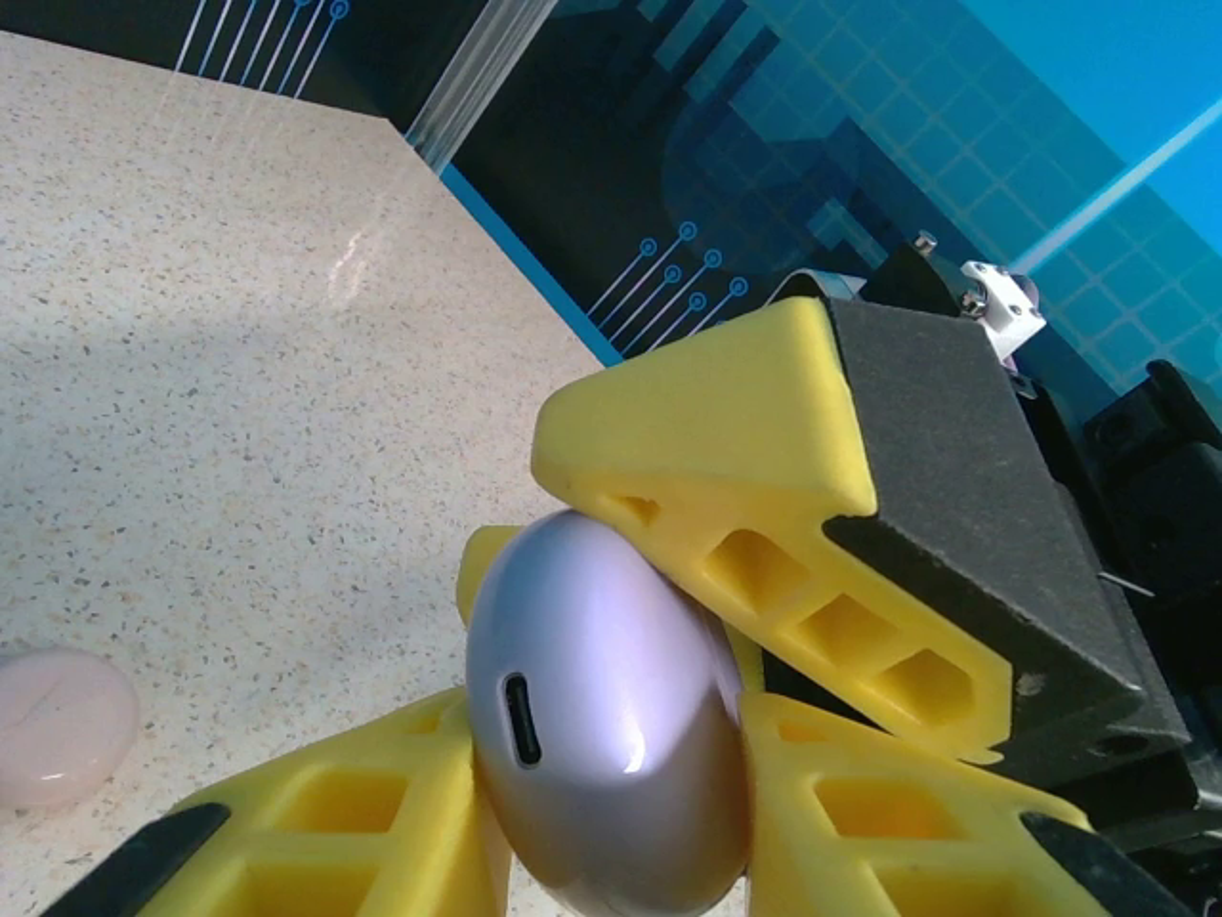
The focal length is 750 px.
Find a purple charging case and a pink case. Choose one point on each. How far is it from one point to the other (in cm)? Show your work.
Purple charging case: at (602, 688), depth ≈ 7.3 cm
Pink case: at (58, 726), depth ≈ 22.8 cm
Offset in the image plane ≈ 18.1 cm
Depth offset = 22.8 − 7.3 = 15.5 cm
Total distance = √(offset in the image plane² + depth offset²) = √(18.1² + 15.5²) = 23.8 cm
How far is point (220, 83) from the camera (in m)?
0.57
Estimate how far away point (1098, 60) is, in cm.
54.5
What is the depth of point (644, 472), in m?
0.08
